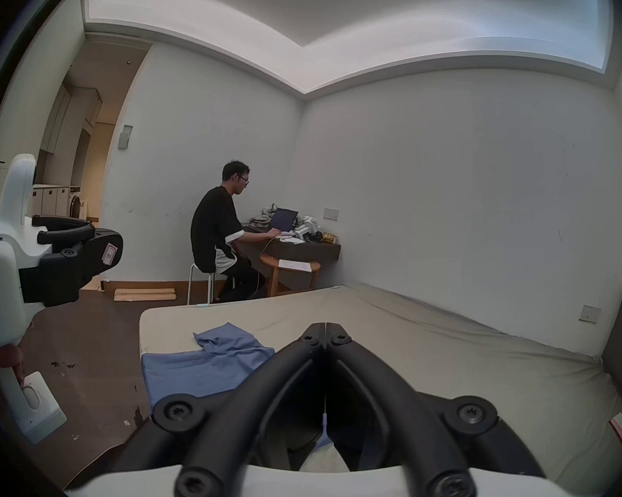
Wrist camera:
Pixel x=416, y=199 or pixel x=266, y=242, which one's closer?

Pixel x=416, y=199

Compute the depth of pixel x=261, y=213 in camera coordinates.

7.4 feet

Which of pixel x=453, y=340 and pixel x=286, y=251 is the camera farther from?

Pixel x=286, y=251

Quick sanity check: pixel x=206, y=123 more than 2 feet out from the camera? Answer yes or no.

Yes

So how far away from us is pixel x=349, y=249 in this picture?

5.9 feet

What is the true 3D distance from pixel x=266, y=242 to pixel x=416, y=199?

3.8 feet

